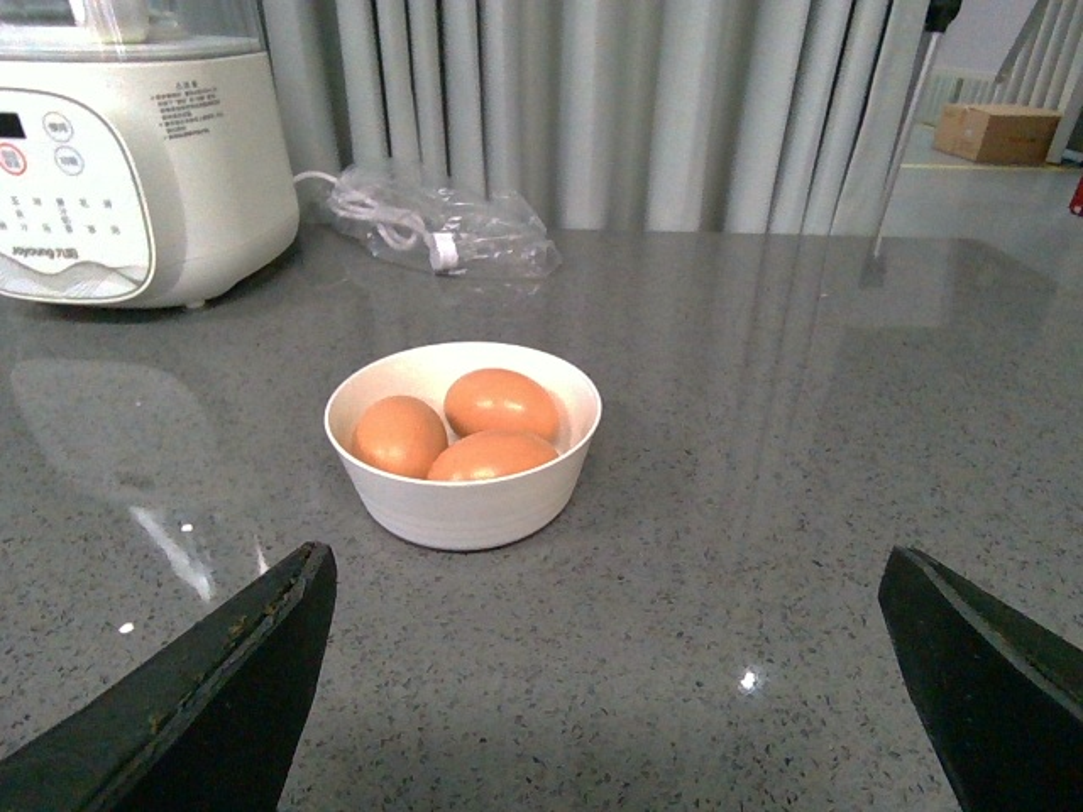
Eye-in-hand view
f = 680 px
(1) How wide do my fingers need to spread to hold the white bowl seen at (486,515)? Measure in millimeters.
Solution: ~107 millimeters.
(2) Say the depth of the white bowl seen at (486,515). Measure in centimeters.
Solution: ~26.0 centimeters.
